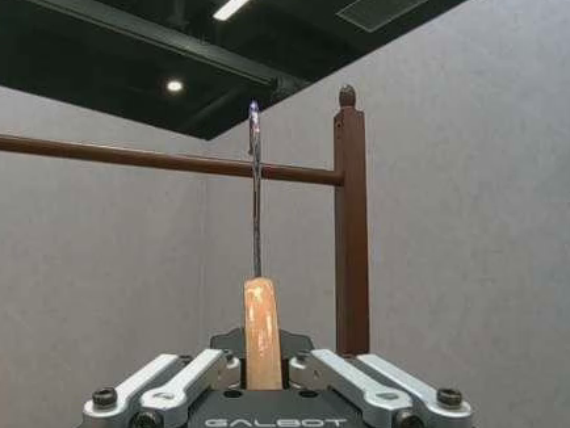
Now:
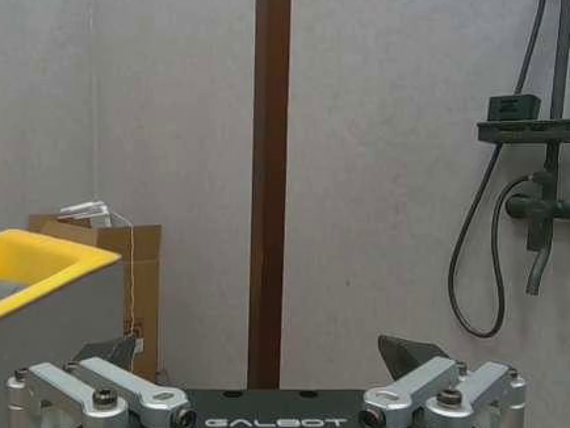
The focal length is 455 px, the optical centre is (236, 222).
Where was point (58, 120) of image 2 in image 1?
[163, 311]
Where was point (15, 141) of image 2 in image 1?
[123, 333]
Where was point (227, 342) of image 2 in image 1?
out of view
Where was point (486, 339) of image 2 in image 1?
out of view
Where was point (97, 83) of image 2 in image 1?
[200, 275]
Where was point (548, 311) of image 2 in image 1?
out of view
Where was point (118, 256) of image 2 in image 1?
out of view
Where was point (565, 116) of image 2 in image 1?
out of view
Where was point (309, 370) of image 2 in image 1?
out of view
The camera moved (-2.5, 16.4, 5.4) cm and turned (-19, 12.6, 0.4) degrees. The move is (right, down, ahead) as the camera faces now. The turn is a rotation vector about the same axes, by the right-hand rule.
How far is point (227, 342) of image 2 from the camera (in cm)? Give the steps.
Same point in image 1: out of view, so can't triangulate
Depth by eye ≈ 158.8 cm
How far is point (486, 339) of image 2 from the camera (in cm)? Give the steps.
Same point in image 1: out of view, so can't triangulate
Depth by eye ≈ 104.8 cm
